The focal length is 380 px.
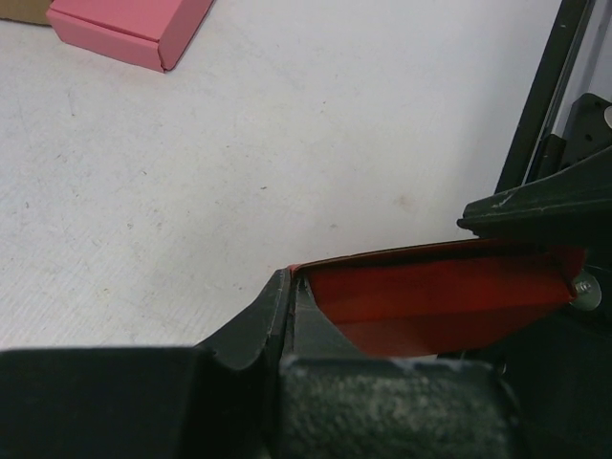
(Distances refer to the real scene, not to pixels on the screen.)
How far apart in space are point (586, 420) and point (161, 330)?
261mm

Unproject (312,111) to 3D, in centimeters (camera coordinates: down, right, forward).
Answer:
(-9.1, 0.6, 28.0)

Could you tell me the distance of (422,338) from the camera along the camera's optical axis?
177 millimetres

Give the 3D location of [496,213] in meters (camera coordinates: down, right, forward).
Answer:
(-0.007, 0.065, 0.126)

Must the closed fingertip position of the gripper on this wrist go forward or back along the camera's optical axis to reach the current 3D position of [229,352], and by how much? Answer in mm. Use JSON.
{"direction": "back", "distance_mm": 79}

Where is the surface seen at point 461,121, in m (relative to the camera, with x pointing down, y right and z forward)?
(-0.088, 0.123, 0.293)

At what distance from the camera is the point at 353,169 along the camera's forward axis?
0.267m

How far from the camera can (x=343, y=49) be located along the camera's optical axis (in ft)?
0.998

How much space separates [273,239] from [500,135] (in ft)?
0.653

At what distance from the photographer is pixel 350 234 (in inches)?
9.83

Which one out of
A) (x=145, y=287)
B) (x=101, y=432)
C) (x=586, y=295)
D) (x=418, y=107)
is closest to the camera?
(x=101, y=432)

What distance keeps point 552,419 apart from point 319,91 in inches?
10.55

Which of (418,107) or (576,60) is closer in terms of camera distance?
(418,107)

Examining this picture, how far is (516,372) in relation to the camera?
0.762 feet

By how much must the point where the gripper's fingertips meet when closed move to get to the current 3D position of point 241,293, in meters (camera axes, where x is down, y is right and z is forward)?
(0.019, -0.033, 0.079)

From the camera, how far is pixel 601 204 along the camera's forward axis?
92mm

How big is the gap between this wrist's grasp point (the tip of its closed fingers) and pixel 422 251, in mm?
56

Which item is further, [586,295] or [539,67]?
[539,67]

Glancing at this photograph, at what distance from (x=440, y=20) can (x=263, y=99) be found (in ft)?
0.598

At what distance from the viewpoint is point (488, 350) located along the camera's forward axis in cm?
23.5

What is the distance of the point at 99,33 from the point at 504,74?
31.7 cm

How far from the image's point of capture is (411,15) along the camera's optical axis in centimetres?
32.7

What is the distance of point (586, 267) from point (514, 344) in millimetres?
75

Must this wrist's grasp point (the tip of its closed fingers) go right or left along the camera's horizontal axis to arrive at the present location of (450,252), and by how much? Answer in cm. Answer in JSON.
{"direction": "right", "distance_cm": 6.8}

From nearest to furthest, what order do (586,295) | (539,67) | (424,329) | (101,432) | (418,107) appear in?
(101,432)
(424,329)
(586,295)
(418,107)
(539,67)

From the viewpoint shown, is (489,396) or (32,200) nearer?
(489,396)

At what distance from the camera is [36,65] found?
266mm
